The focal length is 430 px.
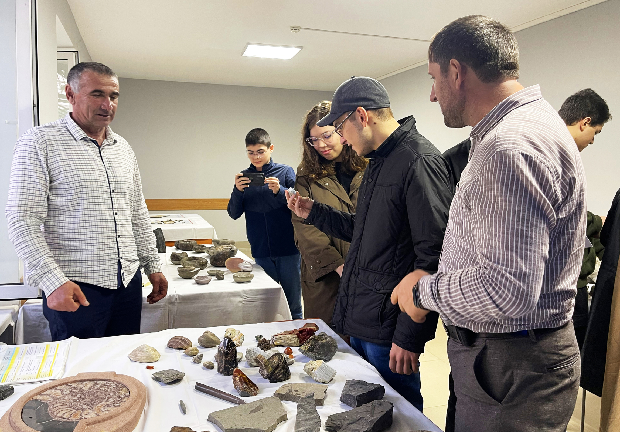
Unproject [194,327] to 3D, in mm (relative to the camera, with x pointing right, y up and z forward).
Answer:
(-623, -599, 2320)

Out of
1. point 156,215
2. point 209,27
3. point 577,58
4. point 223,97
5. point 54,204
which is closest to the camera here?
point 54,204

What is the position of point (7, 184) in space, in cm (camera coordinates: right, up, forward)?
(-154, 16, 219)

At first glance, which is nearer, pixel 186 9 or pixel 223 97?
pixel 186 9

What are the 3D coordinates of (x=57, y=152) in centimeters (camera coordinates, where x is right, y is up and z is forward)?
(-99, 25, 170)

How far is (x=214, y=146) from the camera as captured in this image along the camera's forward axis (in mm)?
8203

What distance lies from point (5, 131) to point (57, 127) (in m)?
0.63

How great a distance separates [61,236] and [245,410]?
3.59ft

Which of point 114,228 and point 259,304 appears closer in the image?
point 114,228

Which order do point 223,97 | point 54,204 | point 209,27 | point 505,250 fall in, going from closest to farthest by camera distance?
point 505,250, point 54,204, point 209,27, point 223,97

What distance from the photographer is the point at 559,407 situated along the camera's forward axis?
1.02 meters

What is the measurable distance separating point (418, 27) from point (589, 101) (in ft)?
9.50

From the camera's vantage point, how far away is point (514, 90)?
1.04 meters

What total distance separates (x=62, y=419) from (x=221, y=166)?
24.5ft

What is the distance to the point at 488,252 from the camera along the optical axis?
0.89 m

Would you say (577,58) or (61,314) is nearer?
(61,314)

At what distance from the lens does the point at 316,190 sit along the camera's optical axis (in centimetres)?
226

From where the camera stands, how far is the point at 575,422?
249 centimetres

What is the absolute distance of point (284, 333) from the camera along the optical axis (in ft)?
5.44

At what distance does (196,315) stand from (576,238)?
1.84 meters

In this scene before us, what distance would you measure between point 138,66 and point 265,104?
2563mm

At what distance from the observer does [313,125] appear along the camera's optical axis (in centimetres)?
226

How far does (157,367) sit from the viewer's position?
4.55 feet
